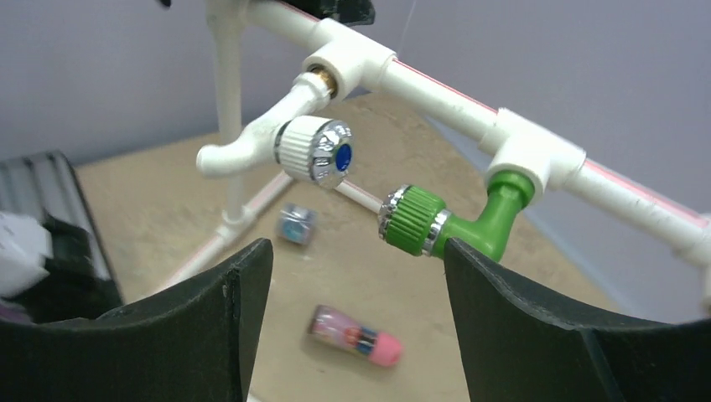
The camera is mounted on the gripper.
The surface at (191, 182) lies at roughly 62.1 centimetres from the camera.
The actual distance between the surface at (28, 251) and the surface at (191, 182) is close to 29.8 centimetres.
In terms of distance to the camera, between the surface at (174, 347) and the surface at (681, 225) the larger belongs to the surface at (681, 225).
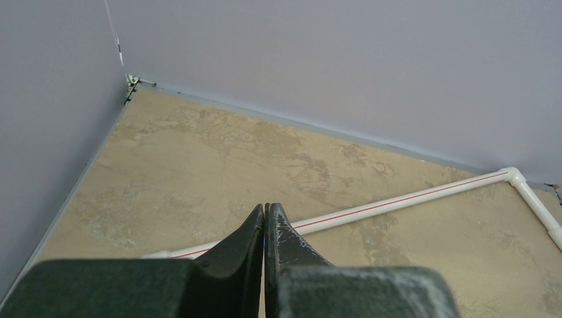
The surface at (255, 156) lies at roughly 59.8 centimetres from the camera.
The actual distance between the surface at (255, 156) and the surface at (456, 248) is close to 46.8 centimetres.
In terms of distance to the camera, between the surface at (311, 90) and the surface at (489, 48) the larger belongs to the surface at (311, 90).
